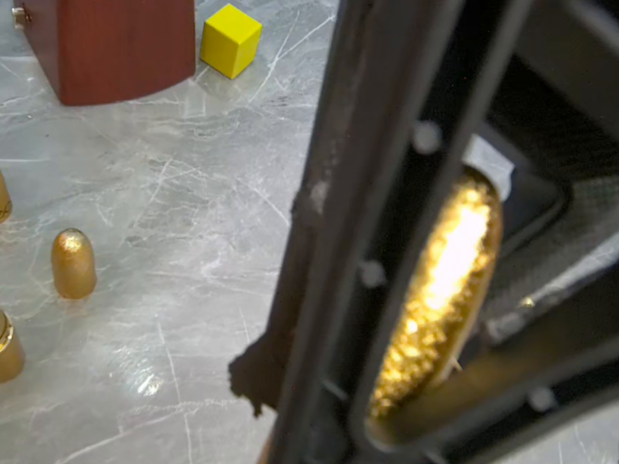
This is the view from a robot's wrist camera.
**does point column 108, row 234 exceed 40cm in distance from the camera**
no

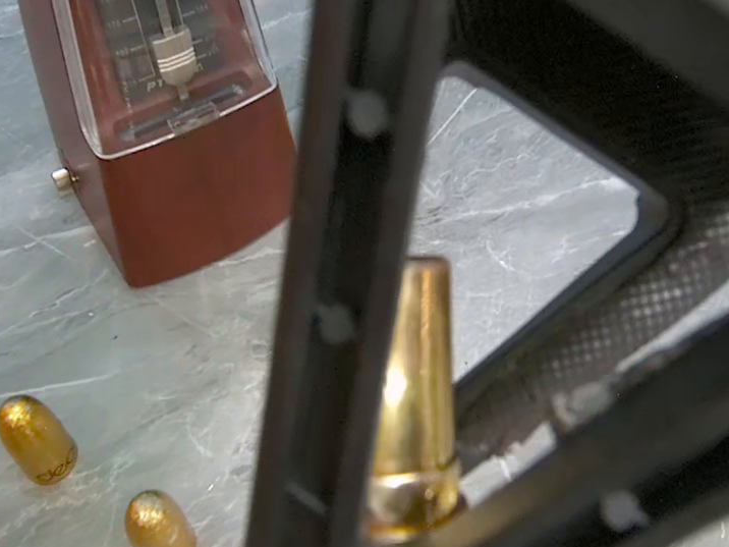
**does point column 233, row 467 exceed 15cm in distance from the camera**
yes

